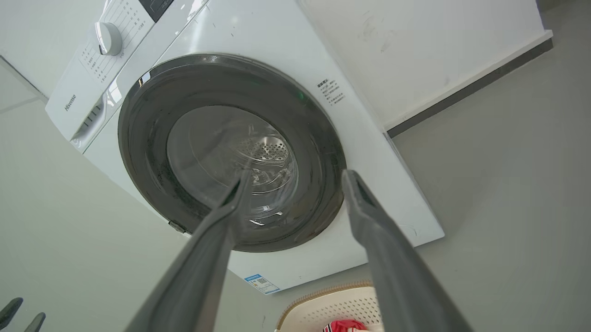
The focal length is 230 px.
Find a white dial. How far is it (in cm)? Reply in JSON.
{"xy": [105, 36], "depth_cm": 38.9}
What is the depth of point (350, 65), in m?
0.91
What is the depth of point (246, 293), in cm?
93.4
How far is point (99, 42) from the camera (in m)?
0.39
